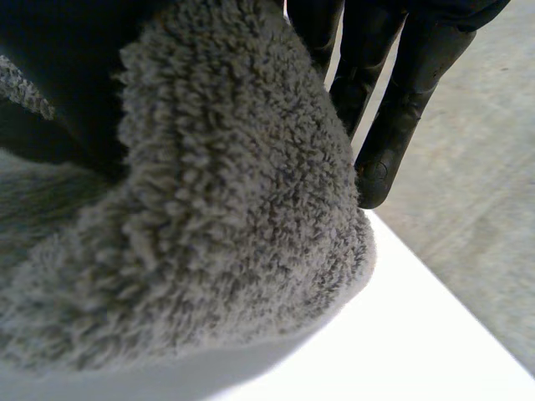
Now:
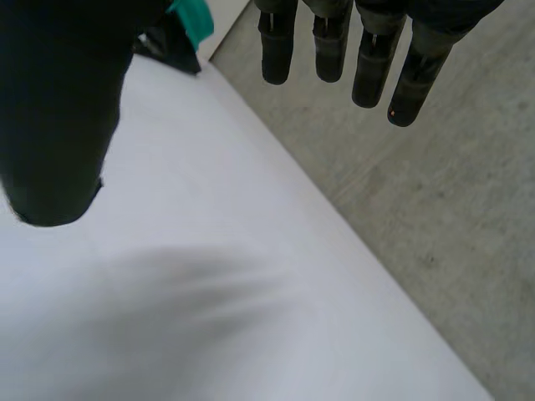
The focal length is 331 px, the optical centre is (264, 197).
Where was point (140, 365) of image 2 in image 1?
out of view
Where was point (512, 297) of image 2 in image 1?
out of view
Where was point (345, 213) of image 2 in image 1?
[442, 274]
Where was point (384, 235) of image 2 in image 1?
[502, 306]
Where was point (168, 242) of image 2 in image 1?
out of view
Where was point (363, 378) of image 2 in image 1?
out of view
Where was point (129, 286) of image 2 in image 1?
out of view
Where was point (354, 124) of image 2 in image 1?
[448, 164]
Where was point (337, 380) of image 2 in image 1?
out of view
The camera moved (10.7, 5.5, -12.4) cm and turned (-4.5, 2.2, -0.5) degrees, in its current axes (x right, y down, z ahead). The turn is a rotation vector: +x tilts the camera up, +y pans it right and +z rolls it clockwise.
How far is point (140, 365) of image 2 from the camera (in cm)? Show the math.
Same point in image 1: out of view, so can't triangulate
Estimated depth ≈ 17.9 cm
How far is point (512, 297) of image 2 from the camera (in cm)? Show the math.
Same point in image 1: out of view, so can't triangulate
Estimated depth ≈ 52.0 cm
